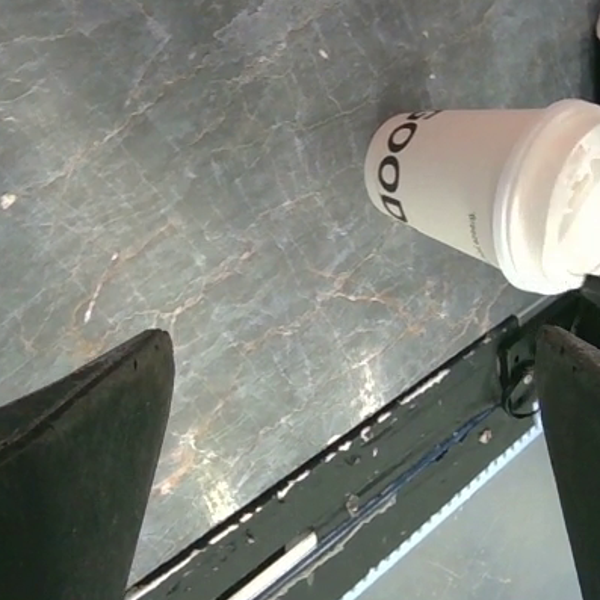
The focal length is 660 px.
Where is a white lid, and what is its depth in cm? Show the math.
Pixel: (569, 180)
Endpoints: (545, 294), (587, 104)
Size in the image = √((587 - 545)² + (294 - 104)²) = 195 px
Real size ≈ 8.8 cm
Depth = focal length · real size / size in the image = 660 · 8.8 / 195 = 29.8 cm
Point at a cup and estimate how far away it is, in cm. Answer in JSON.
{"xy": [511, 182], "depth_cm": 27.2}
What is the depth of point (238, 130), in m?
0.310
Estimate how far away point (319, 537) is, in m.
0.417
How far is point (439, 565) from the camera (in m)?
0.510
